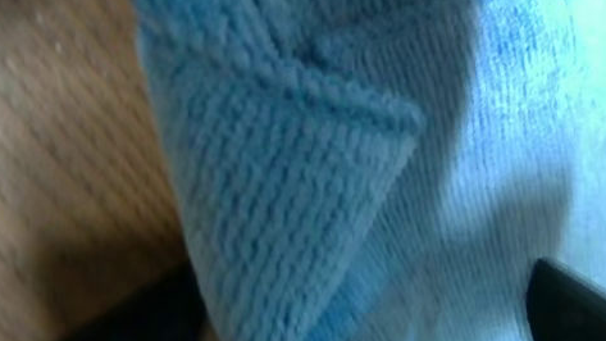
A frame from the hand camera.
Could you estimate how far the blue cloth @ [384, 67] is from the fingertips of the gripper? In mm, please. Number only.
49
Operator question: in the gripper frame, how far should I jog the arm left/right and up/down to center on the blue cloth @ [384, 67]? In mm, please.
7 to the right, 47 up
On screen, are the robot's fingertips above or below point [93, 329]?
above
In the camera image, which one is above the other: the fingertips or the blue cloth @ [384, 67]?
the blue cloth @ [384, 67]
